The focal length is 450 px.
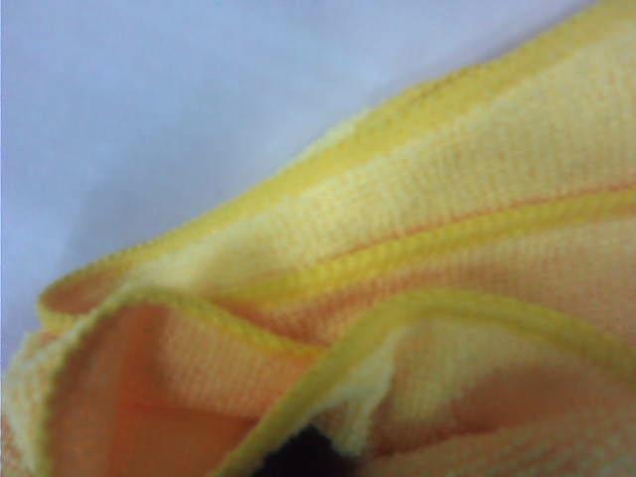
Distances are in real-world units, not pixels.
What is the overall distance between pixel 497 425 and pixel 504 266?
0.030 metres

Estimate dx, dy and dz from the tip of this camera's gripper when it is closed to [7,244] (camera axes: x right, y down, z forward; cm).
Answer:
(-5.9, -3.5, 0.1)

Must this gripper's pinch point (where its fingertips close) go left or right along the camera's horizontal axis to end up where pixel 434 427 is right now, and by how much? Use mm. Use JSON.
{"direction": "right", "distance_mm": 31}

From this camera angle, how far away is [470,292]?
0.299ft

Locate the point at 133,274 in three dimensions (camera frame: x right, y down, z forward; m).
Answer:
(-0.040, 0.008, 0.097)

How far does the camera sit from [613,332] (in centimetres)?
9.0

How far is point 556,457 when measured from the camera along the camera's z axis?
7.6 cm

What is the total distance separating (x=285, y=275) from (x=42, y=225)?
0.171ft

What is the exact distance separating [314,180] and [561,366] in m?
0.060

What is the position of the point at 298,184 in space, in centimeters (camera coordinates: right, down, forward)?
(-0.5, -1.1, 9.0)

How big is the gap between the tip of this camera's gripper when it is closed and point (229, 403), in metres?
0.011

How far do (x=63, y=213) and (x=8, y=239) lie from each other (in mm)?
15

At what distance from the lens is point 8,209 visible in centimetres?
9.4

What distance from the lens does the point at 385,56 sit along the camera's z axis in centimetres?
8.3

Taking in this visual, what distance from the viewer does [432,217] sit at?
0.090 metres

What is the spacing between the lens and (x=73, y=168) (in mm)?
91

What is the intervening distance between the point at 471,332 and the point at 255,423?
48mm

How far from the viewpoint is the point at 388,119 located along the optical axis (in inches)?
3.44

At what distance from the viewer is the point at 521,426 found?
8.3 cm

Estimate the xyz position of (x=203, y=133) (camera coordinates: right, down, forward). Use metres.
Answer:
(-0.023, -0.020, 0.087)

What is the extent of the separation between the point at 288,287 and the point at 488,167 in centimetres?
4.6
